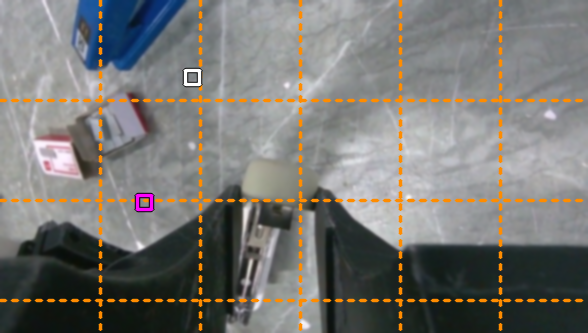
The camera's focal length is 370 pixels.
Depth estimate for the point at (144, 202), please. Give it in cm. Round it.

33 centimeters

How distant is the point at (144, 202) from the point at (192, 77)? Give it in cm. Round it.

14 centimeters

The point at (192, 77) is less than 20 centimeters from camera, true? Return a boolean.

false

